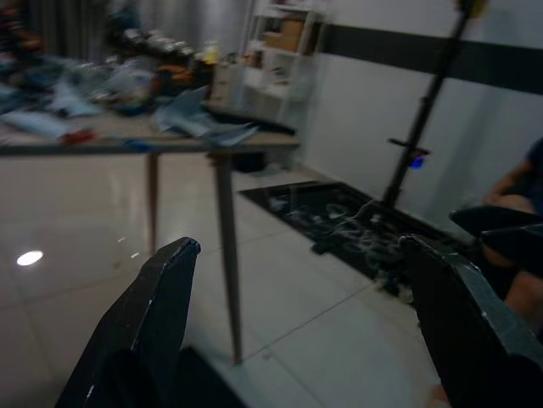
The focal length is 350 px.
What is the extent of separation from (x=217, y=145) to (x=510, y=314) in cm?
64.4

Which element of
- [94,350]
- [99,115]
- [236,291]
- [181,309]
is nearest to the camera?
[94,350]

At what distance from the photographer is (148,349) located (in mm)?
70

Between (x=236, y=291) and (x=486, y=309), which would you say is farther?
(x=236, y=291)

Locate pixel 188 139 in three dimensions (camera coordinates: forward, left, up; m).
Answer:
(0.671, 0.168, 0.120)

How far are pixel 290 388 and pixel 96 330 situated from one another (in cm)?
111.4

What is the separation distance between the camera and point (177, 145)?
0.625 m

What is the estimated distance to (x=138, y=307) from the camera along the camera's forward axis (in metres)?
0.074

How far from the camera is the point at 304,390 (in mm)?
1042

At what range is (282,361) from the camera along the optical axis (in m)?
1.127

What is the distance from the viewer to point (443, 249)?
0.092 m

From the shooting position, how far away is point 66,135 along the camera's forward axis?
51.9 cm

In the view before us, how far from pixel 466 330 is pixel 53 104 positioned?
731 millimetres

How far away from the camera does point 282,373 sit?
3.558ft

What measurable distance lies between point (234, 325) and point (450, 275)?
1.008m

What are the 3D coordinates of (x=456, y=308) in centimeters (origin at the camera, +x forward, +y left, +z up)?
(7.9, -4.2, -2.5)

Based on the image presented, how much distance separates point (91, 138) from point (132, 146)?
0.062 meters

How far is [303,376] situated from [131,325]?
115.6 cm

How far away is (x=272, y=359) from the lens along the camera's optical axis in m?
1.128

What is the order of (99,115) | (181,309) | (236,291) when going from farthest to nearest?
(236,291) → (99,115) → (181,309)

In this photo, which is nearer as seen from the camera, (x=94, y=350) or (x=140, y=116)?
(x=94, y=350)

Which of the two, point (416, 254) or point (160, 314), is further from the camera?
point (416, 254)

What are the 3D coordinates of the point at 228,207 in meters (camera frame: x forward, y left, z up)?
(0.889, 0.119, -0.017)
